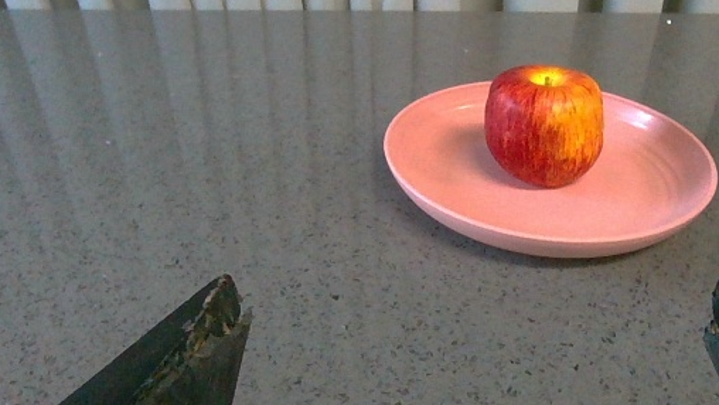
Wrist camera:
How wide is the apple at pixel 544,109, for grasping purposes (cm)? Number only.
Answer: 6.7
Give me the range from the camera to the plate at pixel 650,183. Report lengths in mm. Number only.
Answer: 341
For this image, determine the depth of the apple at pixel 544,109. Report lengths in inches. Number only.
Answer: 12.0
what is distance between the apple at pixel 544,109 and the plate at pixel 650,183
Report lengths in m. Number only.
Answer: 0.092
